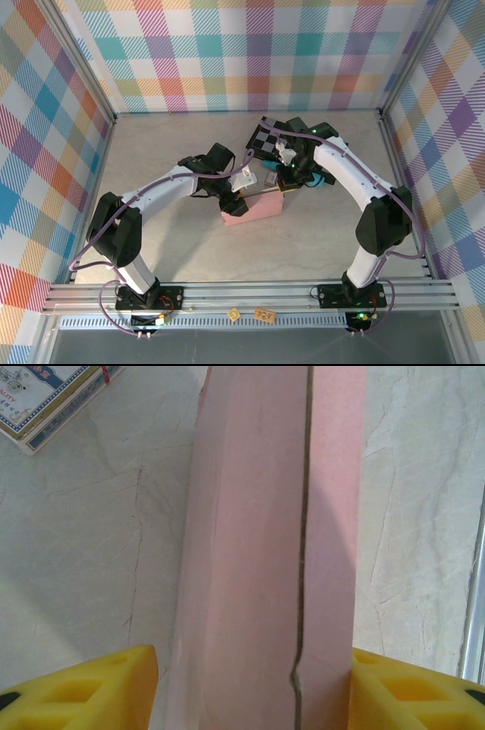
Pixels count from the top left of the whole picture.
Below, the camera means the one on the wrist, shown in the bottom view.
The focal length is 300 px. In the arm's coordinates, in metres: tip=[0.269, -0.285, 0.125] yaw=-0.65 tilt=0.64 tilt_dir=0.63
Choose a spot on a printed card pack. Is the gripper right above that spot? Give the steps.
Printed card pack: at (45, 397)
Going straight down, the gripper lands at: (240, 661)
Gap right in the picture ~ -0.096 m
Gap up in the picture ~ 0.135 m
Picture right, in the arm's axes = (cos(yaw), sin(yaw)) = (cos(-0.65), sin(-0.65)) = (0.796, -0.605)
Picture up, in the arm's axes = (-sin(yaw), cos(yaw)) = (0.605, 0.796)
Move = gap right * picture right + gap up * picture up = -0.096 * (0.796, -0.605) + 0.135 * (0.605, 0.796) = (0.005, 0.166) m
Target = tip + move = (0.269, -0.285) + (0.005, 0.166) = (0.274, -0.119) m
Length of the move = sqrt(0.005**2 + 0.166**2) = 0.166 m
Lined up (within 0.02 m)? 0.166 >= 0.02, so no
